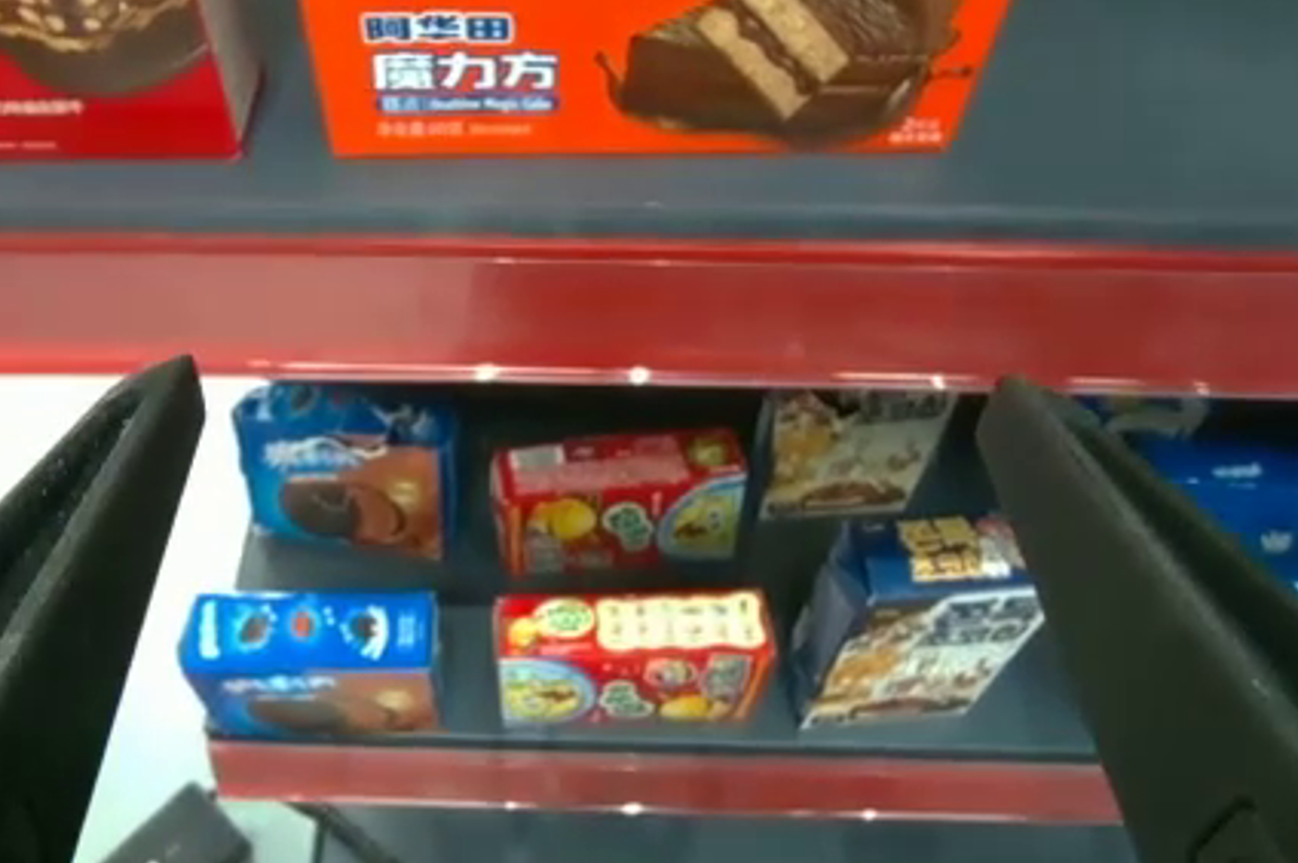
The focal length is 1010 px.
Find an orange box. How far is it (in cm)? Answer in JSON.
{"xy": [534, 22], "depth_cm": 23.1}
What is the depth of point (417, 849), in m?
0.965
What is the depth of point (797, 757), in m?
0.563
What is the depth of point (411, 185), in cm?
25.4
